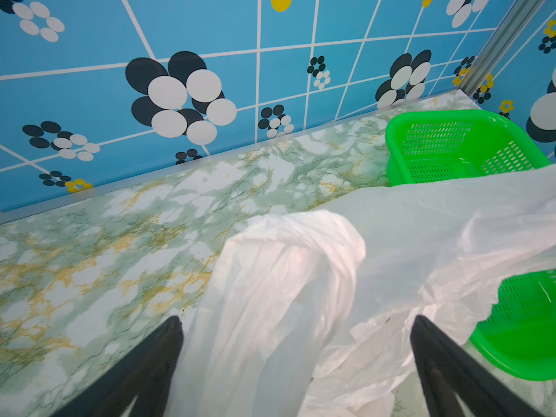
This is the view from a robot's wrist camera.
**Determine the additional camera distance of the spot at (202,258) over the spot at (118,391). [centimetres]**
Close to 32.0cm.

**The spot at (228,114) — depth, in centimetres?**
The spot at (228,114) sits about 44.2cm away.

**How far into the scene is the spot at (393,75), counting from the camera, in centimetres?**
Somewhere near 50.3cm.

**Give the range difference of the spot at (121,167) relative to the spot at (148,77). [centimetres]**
About 10.9cm.

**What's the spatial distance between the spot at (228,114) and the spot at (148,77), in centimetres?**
That's roughly 13.6cm.

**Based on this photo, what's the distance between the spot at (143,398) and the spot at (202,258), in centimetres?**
I get 31.7cm.

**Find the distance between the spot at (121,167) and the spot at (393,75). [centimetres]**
They're about 59.8cm apart.

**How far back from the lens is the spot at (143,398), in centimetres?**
Looks like 8.0cm.

